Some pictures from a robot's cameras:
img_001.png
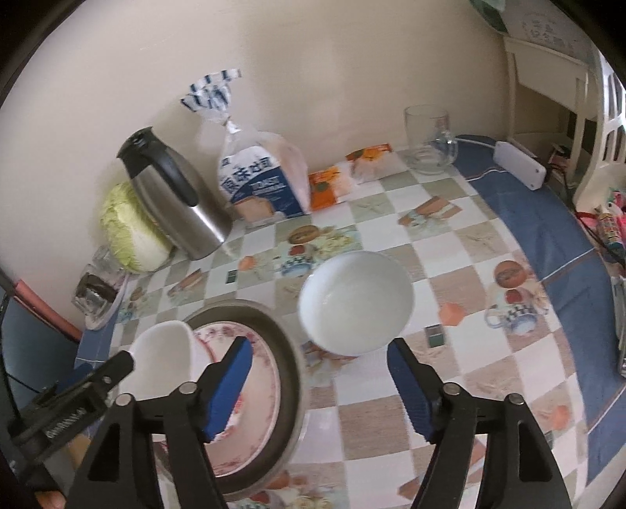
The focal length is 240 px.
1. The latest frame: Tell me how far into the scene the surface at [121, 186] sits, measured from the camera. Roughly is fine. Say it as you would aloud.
thirty-four centimetres
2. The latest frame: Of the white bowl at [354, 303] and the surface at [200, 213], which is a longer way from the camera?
the surface at [200, 213]
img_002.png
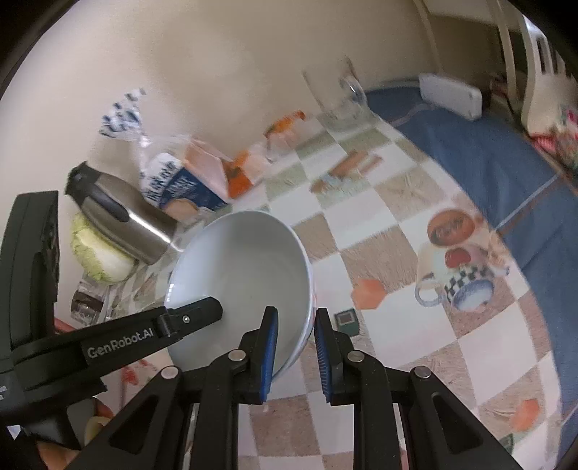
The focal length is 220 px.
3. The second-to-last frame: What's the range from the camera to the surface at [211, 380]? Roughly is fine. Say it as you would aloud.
eight centimetres
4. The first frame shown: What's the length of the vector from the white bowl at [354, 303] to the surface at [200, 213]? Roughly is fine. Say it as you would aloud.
thirty-two centimetres
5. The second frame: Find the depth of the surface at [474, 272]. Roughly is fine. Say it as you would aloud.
fifteen centimetres
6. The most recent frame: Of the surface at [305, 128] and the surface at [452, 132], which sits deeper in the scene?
the surface at [305, 128]
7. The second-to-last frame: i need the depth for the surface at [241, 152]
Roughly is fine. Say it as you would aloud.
thirty-one centimetres
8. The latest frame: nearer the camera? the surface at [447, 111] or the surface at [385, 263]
the surface at [385, 263]
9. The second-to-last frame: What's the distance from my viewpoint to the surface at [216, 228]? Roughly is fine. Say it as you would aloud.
forty-three centimetres
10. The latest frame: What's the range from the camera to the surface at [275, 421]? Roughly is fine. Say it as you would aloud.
seventeen centimetres
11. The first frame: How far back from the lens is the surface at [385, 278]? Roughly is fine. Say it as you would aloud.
twenty-five centimetres
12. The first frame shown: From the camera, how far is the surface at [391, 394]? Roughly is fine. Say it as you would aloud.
twenty-one centimetres
